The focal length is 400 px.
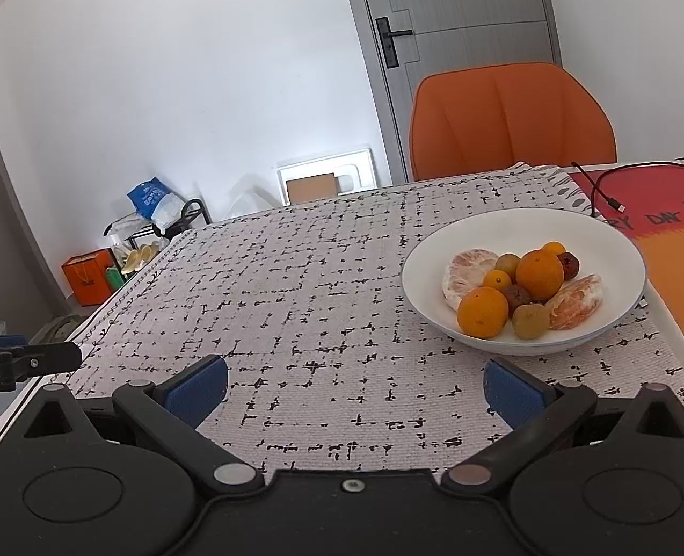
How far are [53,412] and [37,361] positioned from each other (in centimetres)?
16.1

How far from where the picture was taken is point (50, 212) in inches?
88.88

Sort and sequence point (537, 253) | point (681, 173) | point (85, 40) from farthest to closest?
1. point (85, 40)
2. point (681, 173)
3. point (537, 253)

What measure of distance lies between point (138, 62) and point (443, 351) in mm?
2169

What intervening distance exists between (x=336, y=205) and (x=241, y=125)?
143.9cm

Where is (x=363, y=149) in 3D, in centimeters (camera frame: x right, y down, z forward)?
(9.7, -60.1, 180.8)

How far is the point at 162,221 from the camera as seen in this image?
191.2 cm

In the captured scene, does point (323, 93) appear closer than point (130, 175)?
Yes

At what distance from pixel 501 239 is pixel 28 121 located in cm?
291.6

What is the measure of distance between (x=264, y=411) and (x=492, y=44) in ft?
5.776

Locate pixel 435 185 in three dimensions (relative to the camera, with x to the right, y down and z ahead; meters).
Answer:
(0.146, -0.144, 0.602)

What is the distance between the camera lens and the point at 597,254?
0.306 metres

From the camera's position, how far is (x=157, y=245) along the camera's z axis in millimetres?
2045

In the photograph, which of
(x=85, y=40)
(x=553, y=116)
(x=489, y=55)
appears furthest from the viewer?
(x=85, y=40)

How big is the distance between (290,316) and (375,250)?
0.427 feet

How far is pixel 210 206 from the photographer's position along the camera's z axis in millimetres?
2083

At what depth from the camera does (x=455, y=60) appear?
4.985 ft

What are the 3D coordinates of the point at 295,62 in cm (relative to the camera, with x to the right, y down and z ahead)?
(-21.8, -97.8, 163.6)

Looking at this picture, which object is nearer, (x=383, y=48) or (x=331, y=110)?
(x=383, y=48)

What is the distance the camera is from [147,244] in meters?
2.066

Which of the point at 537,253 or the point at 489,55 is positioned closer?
the point at 537,253

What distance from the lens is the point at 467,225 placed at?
0.385m

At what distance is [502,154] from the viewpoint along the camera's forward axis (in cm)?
81.6
